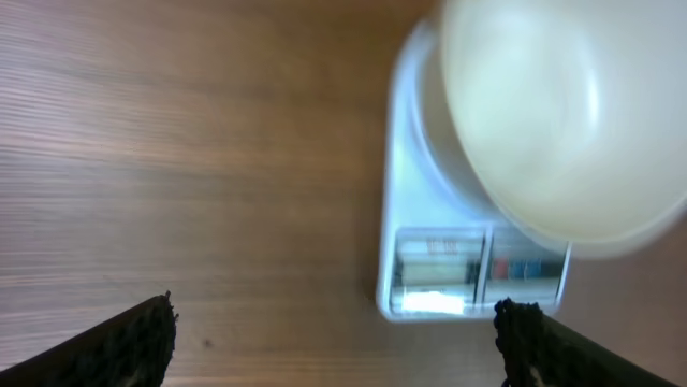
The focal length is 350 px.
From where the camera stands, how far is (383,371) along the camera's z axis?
10.08 inches

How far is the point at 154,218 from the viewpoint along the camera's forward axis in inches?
8.40

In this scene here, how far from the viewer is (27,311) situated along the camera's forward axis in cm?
20.1

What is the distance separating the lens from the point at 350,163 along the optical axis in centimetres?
24.1

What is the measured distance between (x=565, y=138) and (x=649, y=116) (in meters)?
0.04

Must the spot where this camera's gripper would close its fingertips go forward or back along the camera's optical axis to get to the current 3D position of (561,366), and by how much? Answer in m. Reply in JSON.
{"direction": "back", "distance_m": 0.023}

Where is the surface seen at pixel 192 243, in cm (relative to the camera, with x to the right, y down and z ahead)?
(-9.6, 3.1, 22.0)

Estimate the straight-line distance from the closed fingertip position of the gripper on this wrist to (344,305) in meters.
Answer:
0.16

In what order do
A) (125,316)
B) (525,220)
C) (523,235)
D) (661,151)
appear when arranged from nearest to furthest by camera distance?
(125,316)
(525,220)
(661,151)
(523,235)

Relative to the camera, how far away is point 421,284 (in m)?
0.24

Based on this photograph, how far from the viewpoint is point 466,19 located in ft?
0.63

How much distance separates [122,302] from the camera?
0.696 feet

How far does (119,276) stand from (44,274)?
0.04 m

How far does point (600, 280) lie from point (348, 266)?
227mm

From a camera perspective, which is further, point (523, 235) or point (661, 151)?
point (523, 235)

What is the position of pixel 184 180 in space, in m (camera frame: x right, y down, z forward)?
(-0.100, -0.009, 0.216)

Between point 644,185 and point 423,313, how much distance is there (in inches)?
5.92

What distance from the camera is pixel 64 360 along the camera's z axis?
0.06m

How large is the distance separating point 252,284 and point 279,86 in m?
0.13

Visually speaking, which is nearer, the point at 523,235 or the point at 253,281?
the point at 253,281

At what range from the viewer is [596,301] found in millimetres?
300

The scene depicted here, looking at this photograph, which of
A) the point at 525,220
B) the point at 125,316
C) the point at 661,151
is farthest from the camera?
the point at 661,151

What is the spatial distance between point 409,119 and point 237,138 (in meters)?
0.11

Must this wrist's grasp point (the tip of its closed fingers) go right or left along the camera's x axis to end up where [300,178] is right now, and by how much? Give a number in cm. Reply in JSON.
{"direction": "left", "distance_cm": 2.9}

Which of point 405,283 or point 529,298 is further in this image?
point 529,298

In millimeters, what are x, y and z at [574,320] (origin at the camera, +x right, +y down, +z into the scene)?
(197, 108, 295)

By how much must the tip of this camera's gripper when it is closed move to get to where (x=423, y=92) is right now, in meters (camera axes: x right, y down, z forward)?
(0.044, -0.090, 0.098)
